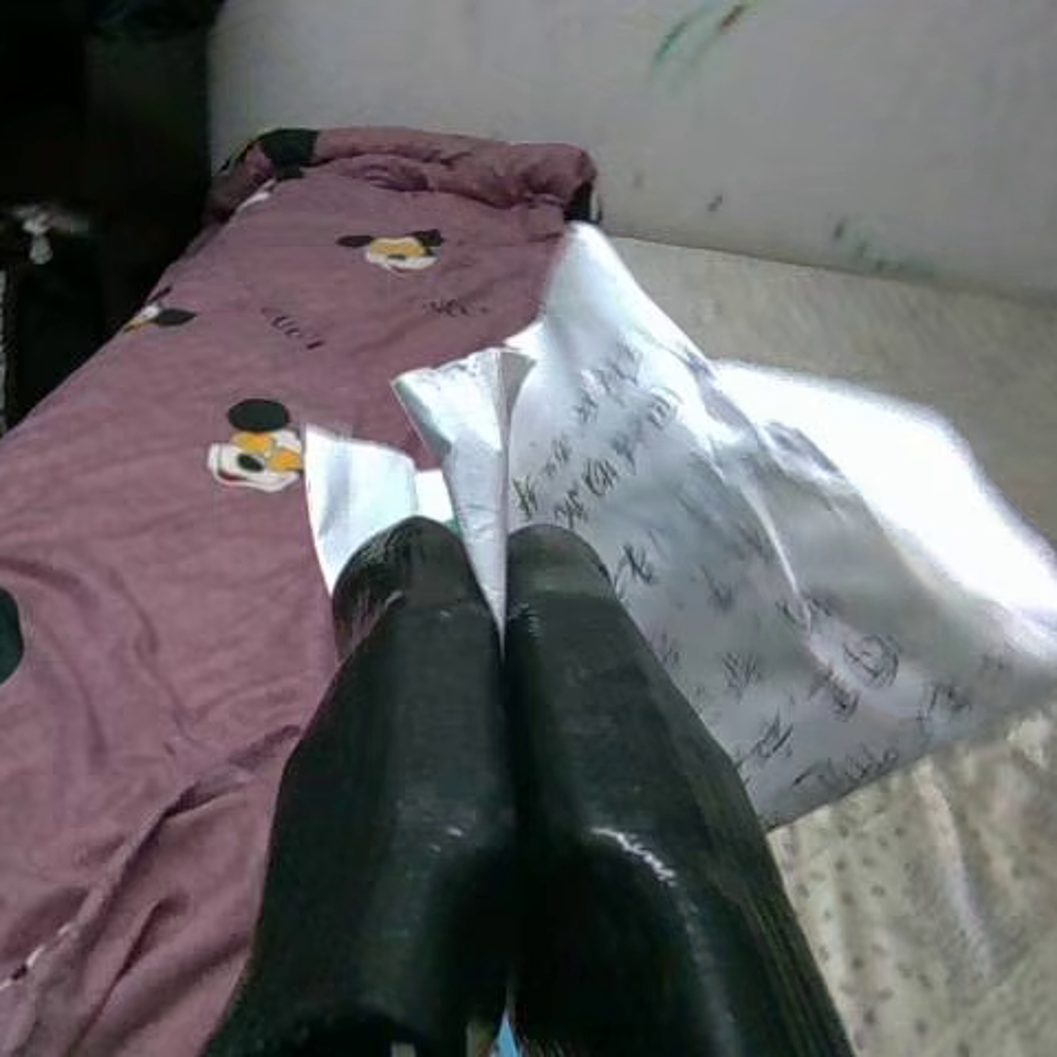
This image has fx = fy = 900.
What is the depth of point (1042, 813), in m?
0.557
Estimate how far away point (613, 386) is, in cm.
10.5
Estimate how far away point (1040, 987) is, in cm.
46.6
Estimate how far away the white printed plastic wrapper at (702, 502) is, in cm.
9.6
